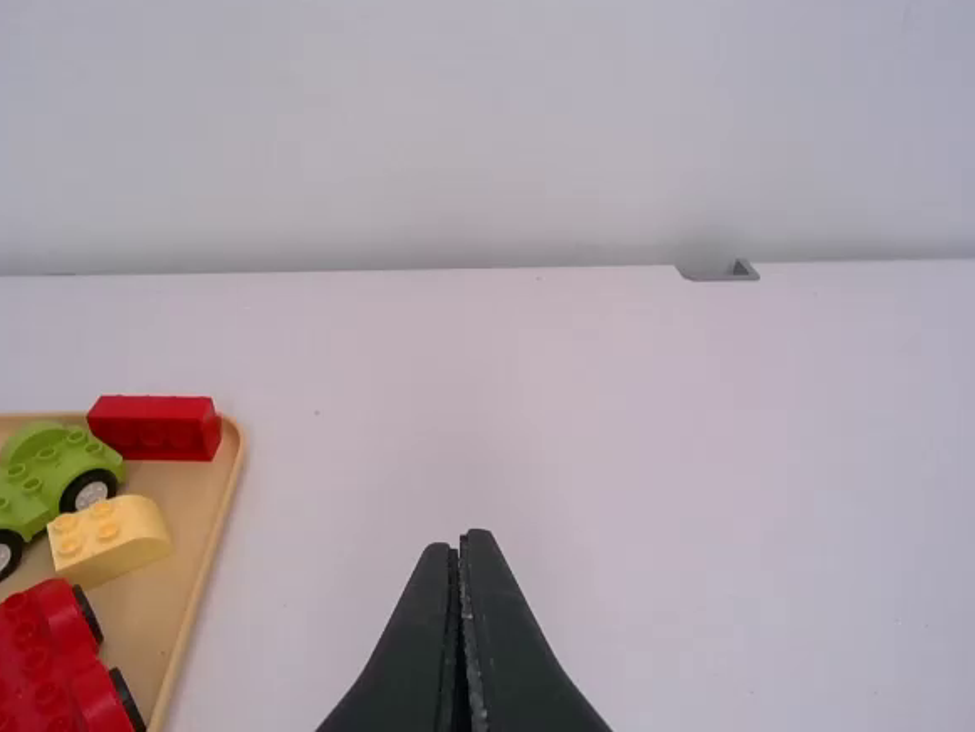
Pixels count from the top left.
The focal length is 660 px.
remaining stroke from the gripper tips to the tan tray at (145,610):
134 mm
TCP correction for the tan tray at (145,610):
136 mm to the left; 163 mm down
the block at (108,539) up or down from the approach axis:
down
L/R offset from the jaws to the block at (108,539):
158 mm to the left
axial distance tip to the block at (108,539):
156 mm
